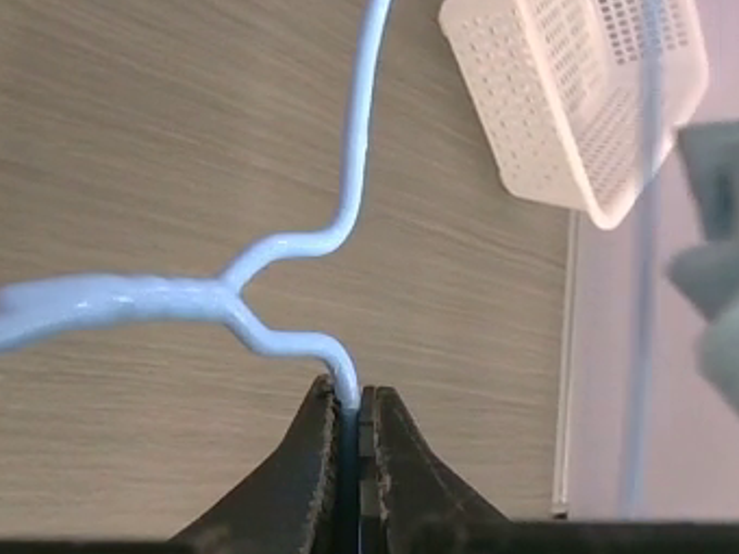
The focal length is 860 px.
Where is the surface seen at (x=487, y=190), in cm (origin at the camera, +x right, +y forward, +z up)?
(11.0, 79.7, 8.1)

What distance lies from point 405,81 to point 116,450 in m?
0.385

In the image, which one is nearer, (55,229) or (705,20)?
(55,229)

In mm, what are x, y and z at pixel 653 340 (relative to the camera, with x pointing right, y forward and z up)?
(310, 928, -69)

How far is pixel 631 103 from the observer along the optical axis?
93.7 centimetres

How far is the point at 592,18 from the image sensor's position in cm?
96.1

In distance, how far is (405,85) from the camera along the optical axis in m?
0.713

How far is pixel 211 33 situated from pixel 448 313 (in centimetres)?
31.3

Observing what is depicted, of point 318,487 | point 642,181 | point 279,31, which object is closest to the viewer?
point 318,487

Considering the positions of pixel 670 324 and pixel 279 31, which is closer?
pixel 279 31

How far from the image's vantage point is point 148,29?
52.8cm

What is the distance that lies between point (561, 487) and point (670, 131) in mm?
382

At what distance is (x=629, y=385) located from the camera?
0.929 metres

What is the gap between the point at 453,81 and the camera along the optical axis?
76.4 cm

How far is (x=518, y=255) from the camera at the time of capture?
831 mm

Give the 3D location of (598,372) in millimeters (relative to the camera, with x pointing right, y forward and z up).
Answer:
(255, 945, -107)

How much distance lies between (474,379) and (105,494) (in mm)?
375

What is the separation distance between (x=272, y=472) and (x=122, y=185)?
1.422ft

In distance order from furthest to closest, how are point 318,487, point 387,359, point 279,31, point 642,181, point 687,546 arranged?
point 642,181 → point 387,359 → point 279,31 → point 318,487 → point 687,546

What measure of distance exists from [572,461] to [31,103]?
0.689 meters

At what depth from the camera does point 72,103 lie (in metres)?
0.486

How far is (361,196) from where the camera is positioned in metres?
0.664
